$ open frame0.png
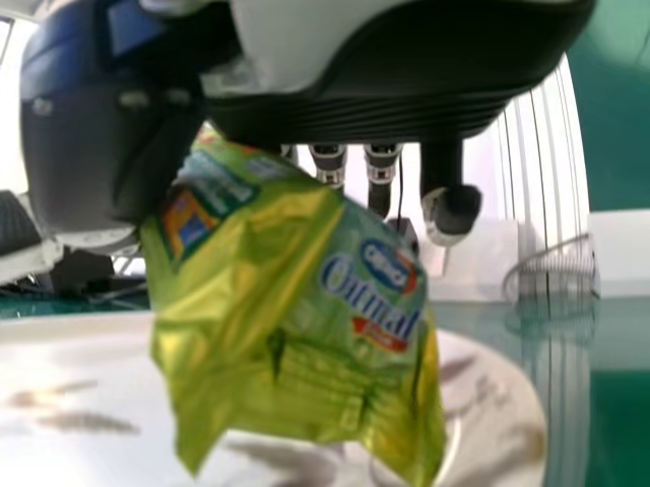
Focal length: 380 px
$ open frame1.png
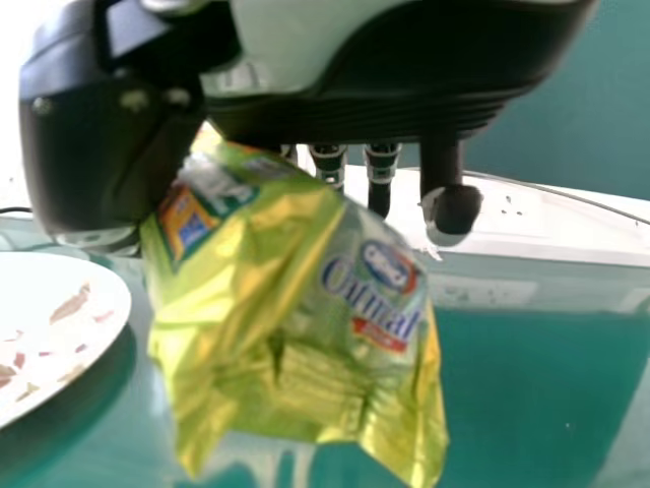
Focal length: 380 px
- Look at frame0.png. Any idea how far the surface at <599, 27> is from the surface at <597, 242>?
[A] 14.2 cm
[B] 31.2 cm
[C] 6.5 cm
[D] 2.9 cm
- B
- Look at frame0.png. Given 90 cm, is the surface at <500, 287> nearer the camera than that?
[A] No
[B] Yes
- B
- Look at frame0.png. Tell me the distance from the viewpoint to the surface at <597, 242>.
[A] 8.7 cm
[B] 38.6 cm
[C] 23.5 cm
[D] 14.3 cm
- B
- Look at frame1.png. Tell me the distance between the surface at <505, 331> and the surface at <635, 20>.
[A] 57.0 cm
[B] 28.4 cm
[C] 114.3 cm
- A
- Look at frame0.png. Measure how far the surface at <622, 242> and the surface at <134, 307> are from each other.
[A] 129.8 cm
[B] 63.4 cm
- B
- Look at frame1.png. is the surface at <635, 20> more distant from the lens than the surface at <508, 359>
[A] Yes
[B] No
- A
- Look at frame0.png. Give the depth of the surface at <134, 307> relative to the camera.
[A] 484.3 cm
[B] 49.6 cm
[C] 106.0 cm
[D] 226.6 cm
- B
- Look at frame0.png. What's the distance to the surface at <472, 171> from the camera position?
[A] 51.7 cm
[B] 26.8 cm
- A
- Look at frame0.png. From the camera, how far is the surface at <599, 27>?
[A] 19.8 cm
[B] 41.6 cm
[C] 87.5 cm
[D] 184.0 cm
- B
